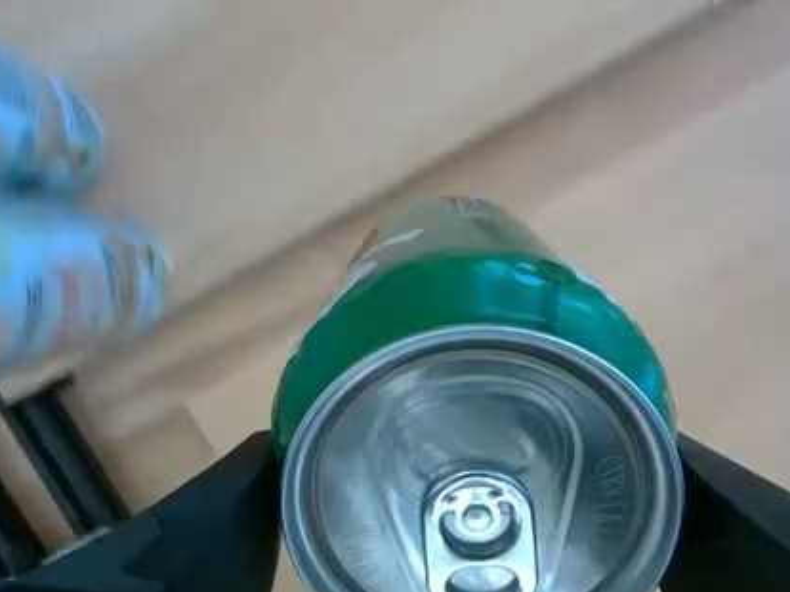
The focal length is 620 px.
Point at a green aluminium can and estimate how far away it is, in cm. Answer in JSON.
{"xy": [474, 411], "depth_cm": 8.2}
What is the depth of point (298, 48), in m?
0.26
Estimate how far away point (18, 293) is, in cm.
16.9
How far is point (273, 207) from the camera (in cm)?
27.1
